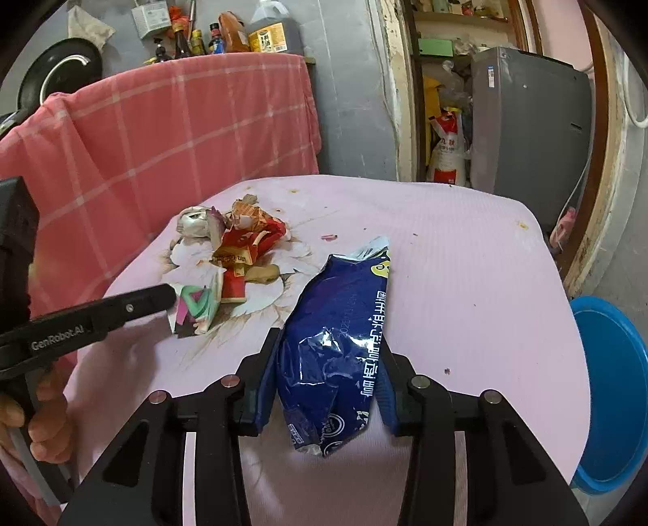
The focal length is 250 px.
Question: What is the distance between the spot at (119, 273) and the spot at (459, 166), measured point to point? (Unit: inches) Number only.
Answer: 65

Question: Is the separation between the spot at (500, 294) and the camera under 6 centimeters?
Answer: no

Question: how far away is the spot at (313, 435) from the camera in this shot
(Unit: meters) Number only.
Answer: 0.08

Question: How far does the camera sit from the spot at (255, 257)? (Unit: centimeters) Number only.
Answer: 18

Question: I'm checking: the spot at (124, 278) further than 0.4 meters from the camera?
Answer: no

